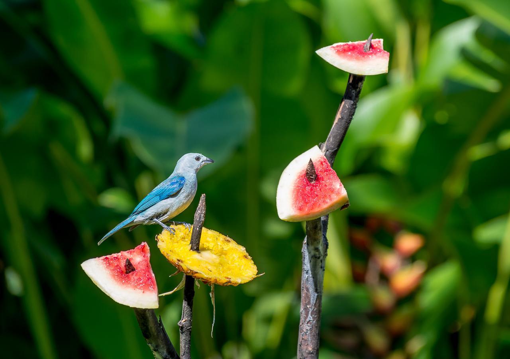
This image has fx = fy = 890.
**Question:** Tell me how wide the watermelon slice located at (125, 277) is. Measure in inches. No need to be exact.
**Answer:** Somewhere near 3 in.

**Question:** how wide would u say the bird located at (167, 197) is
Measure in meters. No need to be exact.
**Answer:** roughly 0.06 m

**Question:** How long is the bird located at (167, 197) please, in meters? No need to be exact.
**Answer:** It measures roughly 0.17 m.

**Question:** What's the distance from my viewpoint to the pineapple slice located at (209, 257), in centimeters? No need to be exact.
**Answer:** Roughly 95 cm from the viewpoint.

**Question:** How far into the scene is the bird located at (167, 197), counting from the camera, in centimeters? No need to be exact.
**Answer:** About 106 cm.

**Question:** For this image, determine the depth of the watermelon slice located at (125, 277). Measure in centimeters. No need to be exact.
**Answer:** About 94 cm.

